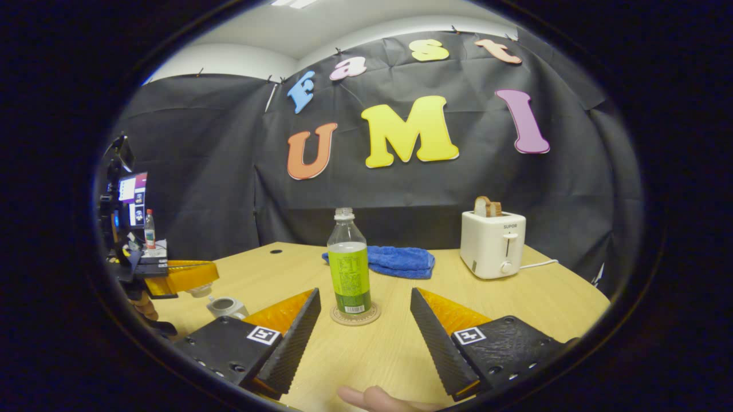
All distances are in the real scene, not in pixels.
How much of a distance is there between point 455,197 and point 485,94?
0.480 meters

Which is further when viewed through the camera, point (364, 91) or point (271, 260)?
point (364, 91)

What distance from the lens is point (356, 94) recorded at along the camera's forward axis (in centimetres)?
71.9

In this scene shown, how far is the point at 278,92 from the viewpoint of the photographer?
3.423 feet

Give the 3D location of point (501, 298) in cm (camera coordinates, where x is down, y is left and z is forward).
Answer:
(18.9, -25.3, 24.1)

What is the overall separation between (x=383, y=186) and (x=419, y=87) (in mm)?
512

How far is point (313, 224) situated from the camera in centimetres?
81.5

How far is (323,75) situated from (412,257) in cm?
123.7

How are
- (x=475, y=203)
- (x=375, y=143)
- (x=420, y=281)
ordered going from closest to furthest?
(x=420, y=281)
(x=475, y=203)
(x=375, y=143)

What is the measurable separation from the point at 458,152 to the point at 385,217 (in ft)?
1.188

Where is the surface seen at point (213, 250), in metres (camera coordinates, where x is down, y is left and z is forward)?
(0.264, 0.896, 0.760)

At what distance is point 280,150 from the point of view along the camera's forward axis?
0.951m

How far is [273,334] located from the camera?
0.062 meters

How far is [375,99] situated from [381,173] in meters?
0.399

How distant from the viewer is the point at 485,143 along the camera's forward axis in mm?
470

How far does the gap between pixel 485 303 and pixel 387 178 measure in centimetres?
53.9

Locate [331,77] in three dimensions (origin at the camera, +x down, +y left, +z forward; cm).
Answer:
(-90.5, 22.2, 80.5)

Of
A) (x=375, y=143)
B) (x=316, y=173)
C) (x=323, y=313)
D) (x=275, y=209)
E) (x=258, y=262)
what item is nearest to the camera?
(x=323, y=313)

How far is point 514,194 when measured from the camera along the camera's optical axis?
447 millimetres

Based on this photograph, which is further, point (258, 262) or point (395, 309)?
point (258, 262)

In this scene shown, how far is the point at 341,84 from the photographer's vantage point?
0.767 m

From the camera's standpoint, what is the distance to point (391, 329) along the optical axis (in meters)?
0.226

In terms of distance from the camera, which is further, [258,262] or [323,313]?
[258,262]
